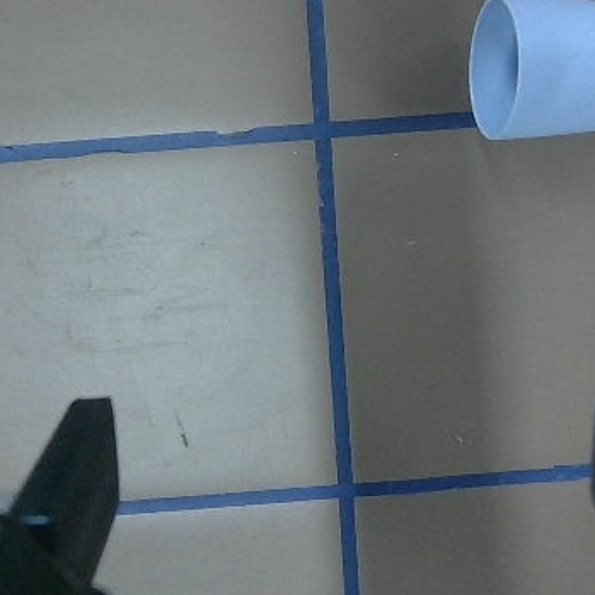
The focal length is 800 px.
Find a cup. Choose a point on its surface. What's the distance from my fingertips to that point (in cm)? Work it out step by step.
Where the fingertips would meet: pixel (354, 411), depth ≈ 15.9 cm
Cup: pixel (558, 65), depth ≈ 40.3 cm
Forward = object depth − fingertip depth = 40.3 − 15.9 = 24.4 cm
Right of the fingertips ≈ 12.0 cm
Down from the fingertips ≈ -11.5 cm
Straight-line distance = √(forward² + right² + down²) = √(24.4² + 12.0² + (-11.5)²) = 29.5 cm
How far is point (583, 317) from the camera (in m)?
0.504
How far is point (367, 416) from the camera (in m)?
0.514
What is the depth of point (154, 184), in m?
0.484
